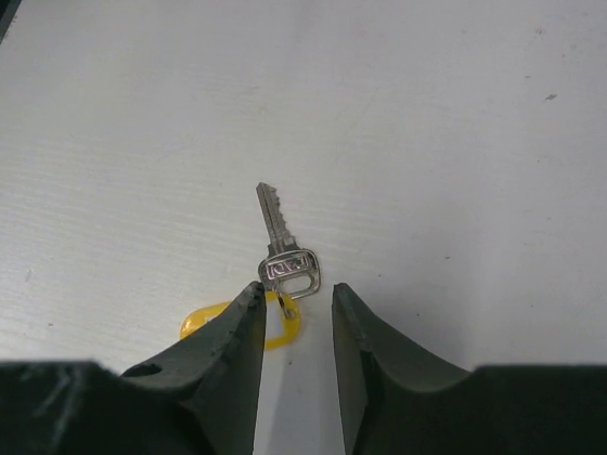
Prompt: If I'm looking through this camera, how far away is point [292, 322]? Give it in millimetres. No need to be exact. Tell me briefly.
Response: 165 mm, roughly.

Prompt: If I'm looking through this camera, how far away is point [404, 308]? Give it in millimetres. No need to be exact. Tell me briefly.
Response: 166 mm, roughly.

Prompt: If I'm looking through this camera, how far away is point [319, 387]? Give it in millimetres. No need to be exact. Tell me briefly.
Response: 159 mm, roughly.

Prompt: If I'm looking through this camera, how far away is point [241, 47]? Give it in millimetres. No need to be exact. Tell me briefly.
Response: 210 mm, roughly.

